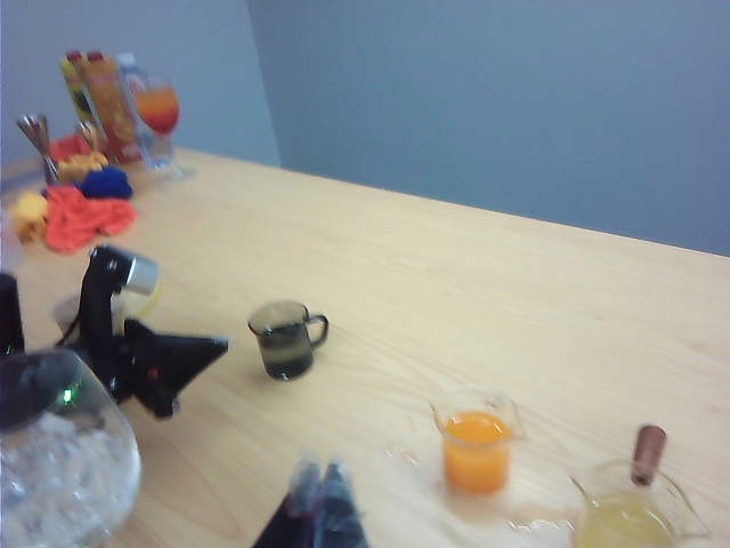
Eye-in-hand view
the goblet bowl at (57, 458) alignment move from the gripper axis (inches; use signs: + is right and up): [-5.6, -4.9]
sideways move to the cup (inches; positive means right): -3.1
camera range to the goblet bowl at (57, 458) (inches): 9.8
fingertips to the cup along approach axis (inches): 12.8
